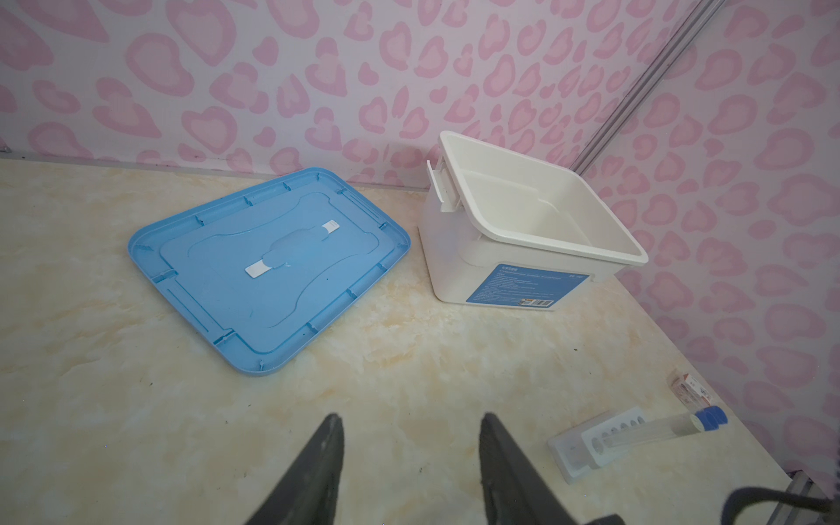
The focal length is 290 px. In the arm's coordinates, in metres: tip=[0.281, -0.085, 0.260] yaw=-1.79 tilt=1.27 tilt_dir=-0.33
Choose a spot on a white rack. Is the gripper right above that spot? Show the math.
White rack: pixel (591, 448)
Going straight down, the gripper lands: below the image
Gap right in the image ≈ 0.315 m
Gap up in the image ≈ 0.069 m
Image right, in the arm's axes = (cos(yaw), sin(yaw)) = (cos(-1.79), sin(-1.79)) = (-0.217, -0.976)
Image up, in the arm's axes = (-sin(yaw), cos(yaw)) = (0.976, -0.217)
Move = gap right * image right + gap up * image up = 0.315 * (-0.217, -0.976) + 0.069 * (0.976, -0.217) = (-0.001, -0.322) m
New position = tip + move = (0.281, -0.085) + (-0.001, -0.322) = (0.280, -0.407) m
Length of the move = sqrt((-0.001)^2 + (-0.322)^2) = 0.322 m
Lined up (within 0.02 m)? 0.322 >= 0.02, so no
